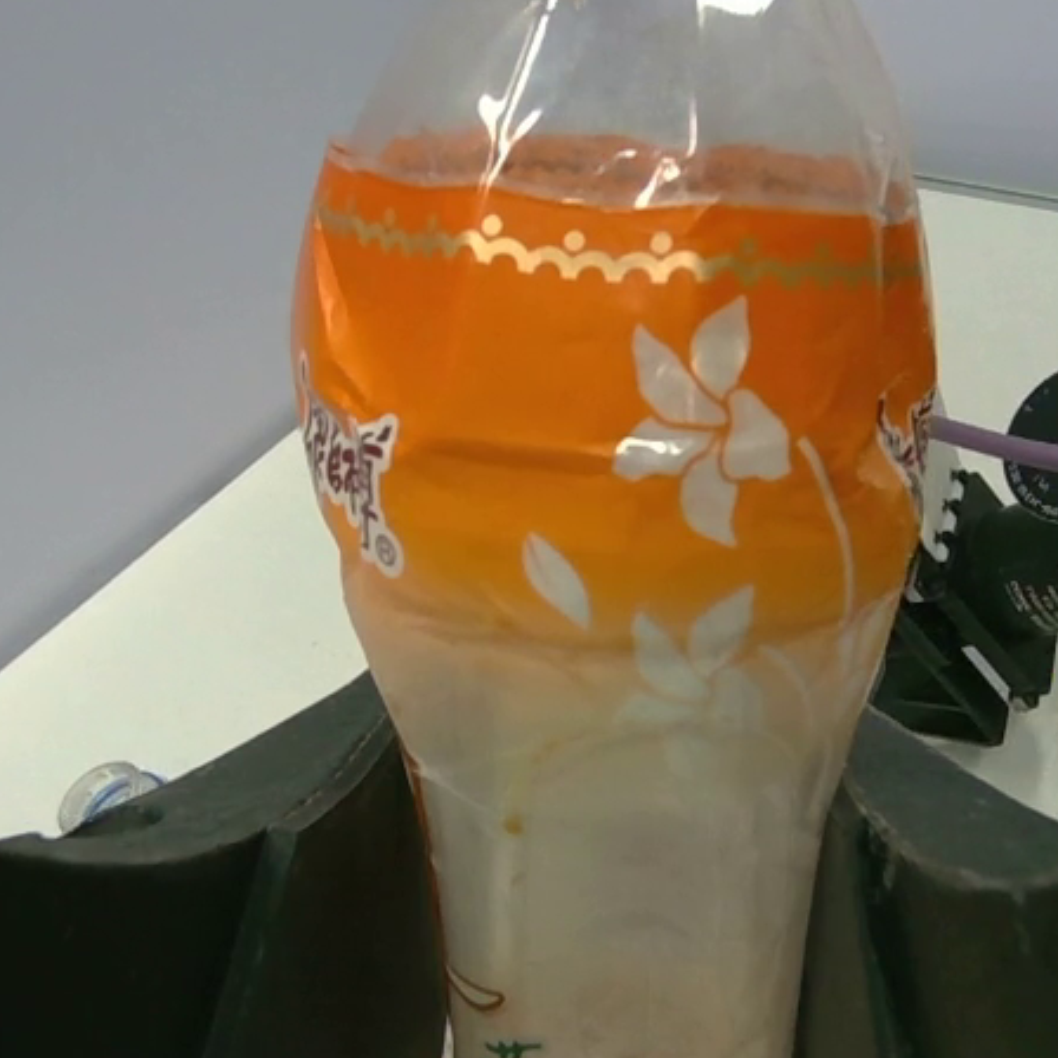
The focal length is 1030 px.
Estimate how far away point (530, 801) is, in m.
0.077
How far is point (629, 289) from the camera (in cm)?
6.3
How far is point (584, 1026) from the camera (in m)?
0.090
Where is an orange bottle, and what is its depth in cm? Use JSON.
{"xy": [612, 355], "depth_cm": 6.3}
